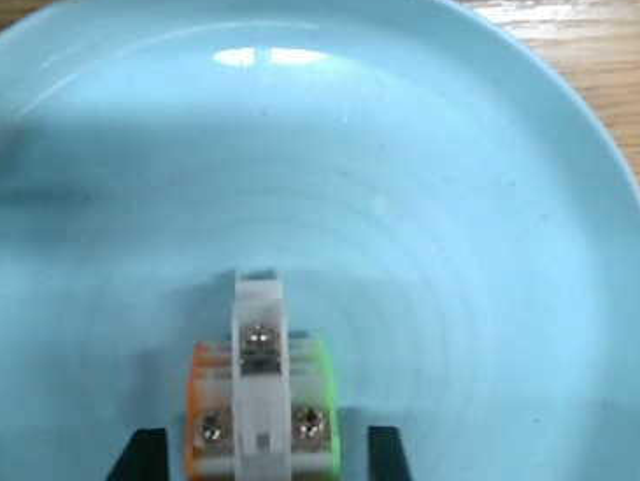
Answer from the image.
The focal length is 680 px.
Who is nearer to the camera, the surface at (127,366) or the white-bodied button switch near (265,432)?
The white-bodied button switch near (265,432), it seems.

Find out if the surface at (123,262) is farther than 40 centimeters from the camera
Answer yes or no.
no

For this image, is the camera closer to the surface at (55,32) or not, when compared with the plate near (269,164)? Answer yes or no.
yes

